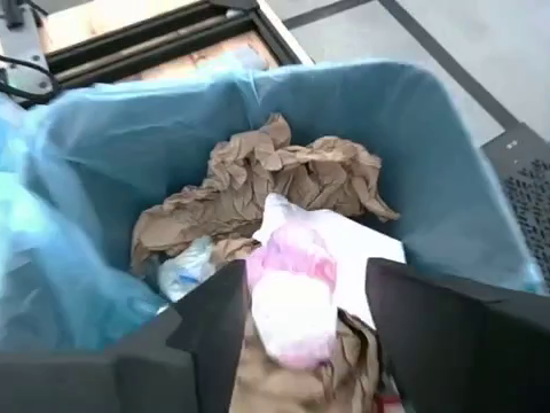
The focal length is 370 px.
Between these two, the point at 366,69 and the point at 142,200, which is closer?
the point at 366,69

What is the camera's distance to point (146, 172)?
0.656 ft

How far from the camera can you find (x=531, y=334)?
0.05 meters

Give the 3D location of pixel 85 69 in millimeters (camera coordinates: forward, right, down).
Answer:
(500, -258, -186)

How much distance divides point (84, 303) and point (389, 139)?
0.17m

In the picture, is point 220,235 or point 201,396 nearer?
point 201,396

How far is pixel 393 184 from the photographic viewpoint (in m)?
0.20

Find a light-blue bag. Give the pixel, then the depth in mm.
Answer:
[441,126], 170 mm

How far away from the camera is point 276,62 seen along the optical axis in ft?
1.63

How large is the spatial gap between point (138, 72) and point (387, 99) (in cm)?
42.6

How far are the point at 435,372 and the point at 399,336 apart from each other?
1.5 centimetres

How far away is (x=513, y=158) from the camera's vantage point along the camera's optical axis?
61.3 centimetres

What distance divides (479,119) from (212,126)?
148.6 centimetres

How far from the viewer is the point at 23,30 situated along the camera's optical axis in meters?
0.52

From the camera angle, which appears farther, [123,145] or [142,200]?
[142,200]

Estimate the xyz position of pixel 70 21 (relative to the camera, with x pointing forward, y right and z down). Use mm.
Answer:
(567, -317, -286)

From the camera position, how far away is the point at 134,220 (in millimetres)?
211

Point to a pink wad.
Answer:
[292,301]

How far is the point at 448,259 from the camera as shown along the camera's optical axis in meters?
0.17
